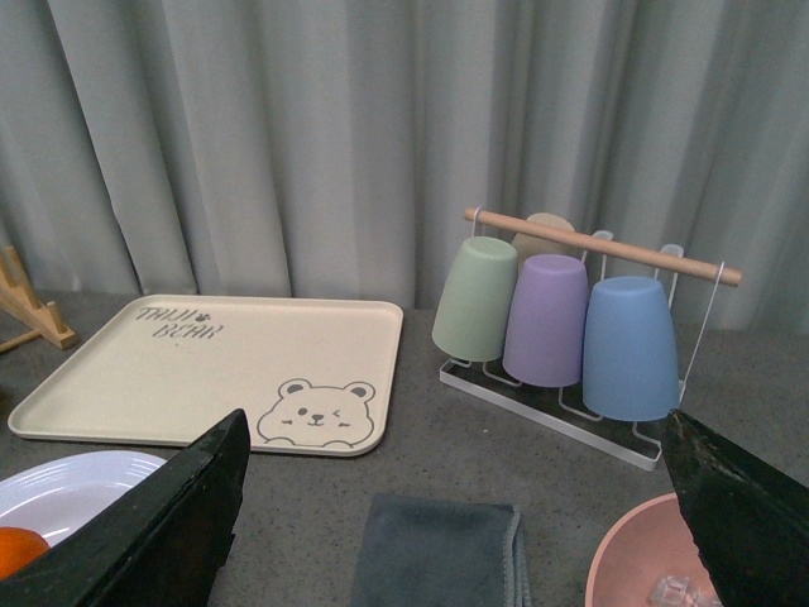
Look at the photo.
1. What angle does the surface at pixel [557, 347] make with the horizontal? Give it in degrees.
79°
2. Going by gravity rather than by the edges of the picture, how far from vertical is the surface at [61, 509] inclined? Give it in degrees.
54°
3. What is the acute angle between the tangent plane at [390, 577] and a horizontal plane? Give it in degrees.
7°
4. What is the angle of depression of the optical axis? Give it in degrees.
29°
